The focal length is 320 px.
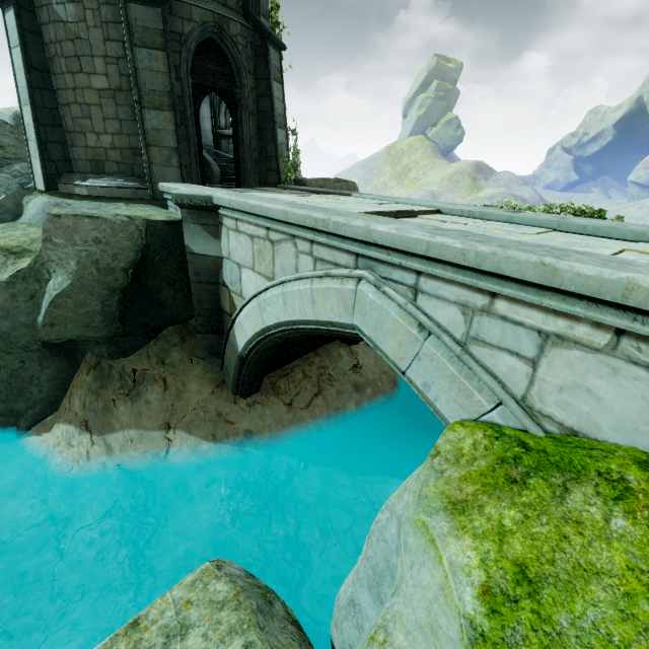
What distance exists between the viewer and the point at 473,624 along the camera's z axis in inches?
75.0

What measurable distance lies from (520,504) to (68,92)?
39.6 ft

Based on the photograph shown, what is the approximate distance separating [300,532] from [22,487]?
223 inches

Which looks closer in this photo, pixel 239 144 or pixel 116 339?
pixel 116 339

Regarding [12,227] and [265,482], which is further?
[12,227]

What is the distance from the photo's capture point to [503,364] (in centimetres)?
272

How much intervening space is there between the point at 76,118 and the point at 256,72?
4936 mm

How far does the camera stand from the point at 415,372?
3.33m

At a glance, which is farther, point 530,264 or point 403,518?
point 403,518

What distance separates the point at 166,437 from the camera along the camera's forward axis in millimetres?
7105

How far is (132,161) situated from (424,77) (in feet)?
229

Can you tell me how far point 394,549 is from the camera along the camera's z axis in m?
2.80

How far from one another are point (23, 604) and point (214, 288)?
6.15m

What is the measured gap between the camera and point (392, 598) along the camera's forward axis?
249 cm

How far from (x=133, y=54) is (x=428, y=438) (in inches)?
452

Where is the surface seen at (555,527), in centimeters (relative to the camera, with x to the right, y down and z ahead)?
(142, 125, 199)

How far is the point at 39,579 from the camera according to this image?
18.1ft

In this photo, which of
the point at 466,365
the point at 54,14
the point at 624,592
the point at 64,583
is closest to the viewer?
the point at 624,592

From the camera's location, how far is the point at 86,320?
21.8 feet

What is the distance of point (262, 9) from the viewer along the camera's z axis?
8922mm

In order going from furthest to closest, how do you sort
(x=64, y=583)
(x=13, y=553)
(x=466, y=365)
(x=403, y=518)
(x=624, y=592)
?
(x=13, y=553) > (x=64, y=583) > (x=466, y=365) > (x=403, y=518) > (x=624, y=592)

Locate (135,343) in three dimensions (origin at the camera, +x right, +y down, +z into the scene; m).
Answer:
(-4.26, 0.42, 7.31)

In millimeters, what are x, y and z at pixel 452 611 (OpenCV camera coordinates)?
(793, 1777, 2006)
